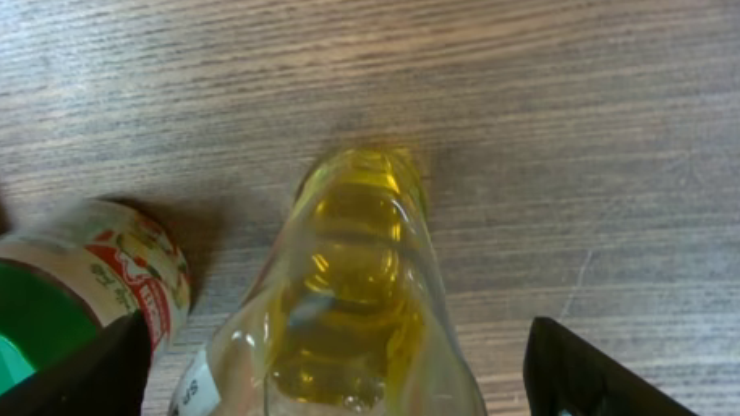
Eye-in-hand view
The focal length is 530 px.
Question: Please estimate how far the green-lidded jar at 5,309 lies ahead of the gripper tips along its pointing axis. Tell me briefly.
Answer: About 2.3 cm along the axis.

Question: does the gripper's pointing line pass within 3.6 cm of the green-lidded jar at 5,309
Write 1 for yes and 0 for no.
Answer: 0

